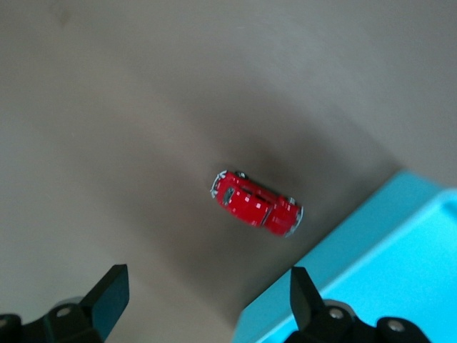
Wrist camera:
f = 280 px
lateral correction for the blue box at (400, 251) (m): right 0.224
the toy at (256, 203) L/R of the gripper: right
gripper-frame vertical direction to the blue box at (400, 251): down
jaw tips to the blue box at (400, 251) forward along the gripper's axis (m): 0.169
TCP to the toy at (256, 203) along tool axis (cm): 16.2
